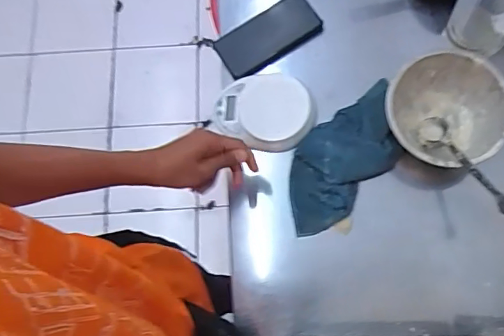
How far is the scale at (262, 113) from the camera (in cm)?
71.8
